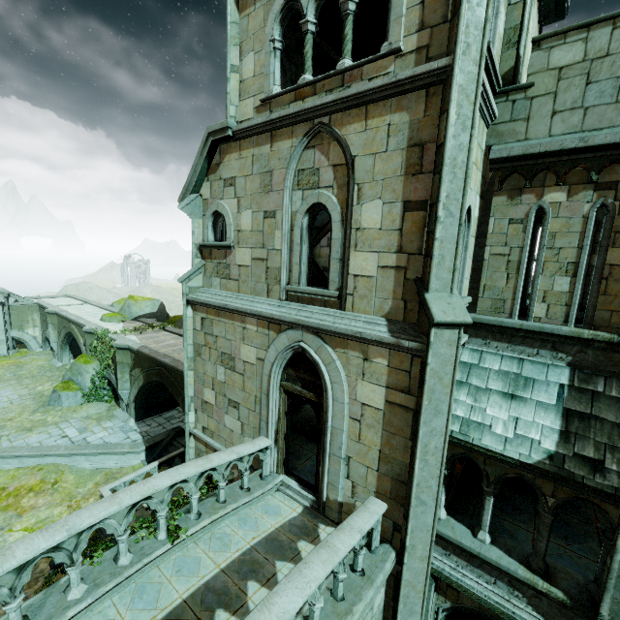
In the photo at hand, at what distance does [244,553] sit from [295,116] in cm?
904

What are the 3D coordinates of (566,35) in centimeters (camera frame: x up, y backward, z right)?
(511, -577, 477)

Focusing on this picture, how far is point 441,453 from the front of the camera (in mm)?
5633

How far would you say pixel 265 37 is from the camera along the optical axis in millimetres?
7137

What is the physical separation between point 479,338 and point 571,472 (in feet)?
9.66

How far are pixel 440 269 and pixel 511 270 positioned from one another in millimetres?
2708

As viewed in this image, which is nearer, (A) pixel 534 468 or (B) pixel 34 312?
(A) pixel 534 468

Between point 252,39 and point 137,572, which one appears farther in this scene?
point 252,39

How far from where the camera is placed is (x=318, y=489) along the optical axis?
7379mm

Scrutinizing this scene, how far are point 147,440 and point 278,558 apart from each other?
1466 centimetres

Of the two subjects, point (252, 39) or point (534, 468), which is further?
point (252, 39)

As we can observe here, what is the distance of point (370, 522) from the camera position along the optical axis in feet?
17.7

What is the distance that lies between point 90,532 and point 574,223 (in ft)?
33.3

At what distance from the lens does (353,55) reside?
37.1 ft

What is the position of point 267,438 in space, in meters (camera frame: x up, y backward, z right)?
(-3.39, -8.18, -1.11)

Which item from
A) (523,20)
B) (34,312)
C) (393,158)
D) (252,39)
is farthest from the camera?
(34,312)

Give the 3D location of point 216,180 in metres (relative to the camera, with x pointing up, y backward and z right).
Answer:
(3.67, -8.79, -2.65)

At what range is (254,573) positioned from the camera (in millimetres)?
5617

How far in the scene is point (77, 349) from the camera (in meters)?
28.8

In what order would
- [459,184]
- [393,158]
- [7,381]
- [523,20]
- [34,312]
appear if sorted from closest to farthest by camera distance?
[459,184], [393,158], [523,20], [7,381], [34,312]

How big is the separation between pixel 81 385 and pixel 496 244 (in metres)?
25.0

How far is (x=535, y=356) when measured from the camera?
22.0 ft

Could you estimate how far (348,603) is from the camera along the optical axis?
16.4ft
